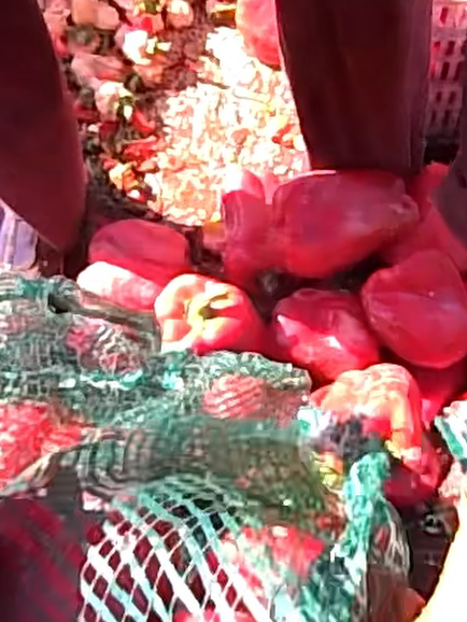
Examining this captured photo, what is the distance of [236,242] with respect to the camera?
0.78 meters

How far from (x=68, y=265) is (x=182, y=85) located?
308mm

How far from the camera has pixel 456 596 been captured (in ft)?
0.69

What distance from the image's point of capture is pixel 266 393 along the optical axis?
1.831 feet

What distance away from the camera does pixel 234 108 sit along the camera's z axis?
0.95m

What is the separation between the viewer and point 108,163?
35.92 inches

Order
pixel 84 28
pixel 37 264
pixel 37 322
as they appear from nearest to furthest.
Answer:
pixel 37 322 < pixel 37 264 < pixel 84 28

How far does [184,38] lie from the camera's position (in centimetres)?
101.4

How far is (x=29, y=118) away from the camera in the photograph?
0.61 metres

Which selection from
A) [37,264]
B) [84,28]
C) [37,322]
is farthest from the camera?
[84,28]

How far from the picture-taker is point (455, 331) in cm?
64.7

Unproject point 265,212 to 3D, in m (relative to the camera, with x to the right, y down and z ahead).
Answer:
(0.034, -0.104, 0.773)

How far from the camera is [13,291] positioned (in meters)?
0.65

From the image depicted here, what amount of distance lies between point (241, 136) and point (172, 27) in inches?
8.37

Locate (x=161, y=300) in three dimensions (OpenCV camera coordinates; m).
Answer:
(-0.063, -0.012, 0.697)

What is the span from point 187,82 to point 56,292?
0.44 m

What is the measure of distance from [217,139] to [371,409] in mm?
542

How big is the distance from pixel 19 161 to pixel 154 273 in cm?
17.4

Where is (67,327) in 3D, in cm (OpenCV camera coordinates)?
(-13.2, 1.1, 63.3)

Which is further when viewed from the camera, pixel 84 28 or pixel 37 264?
pixel 84 28

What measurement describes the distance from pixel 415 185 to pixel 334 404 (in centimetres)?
28.1
